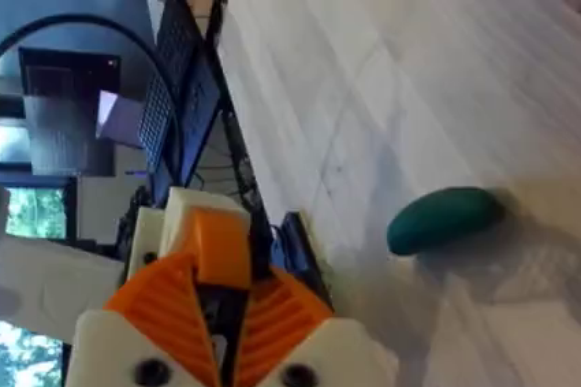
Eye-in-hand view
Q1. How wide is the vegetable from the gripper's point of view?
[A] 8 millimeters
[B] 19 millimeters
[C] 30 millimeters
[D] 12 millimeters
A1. [C]

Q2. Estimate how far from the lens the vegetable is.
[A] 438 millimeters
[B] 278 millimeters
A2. [B]

